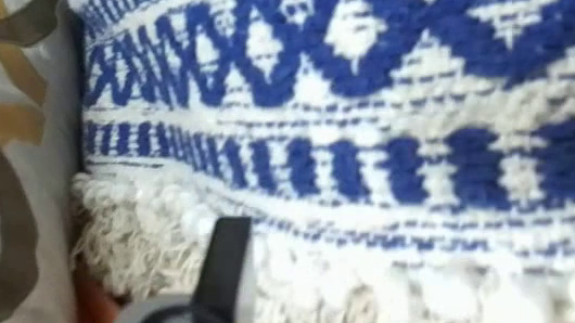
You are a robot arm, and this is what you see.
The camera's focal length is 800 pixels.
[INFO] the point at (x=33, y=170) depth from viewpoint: 39 cm
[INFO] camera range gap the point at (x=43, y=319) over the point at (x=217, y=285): 22 cm
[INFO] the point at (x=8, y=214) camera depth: 37 cm
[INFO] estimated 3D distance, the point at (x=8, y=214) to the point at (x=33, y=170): 3 cm
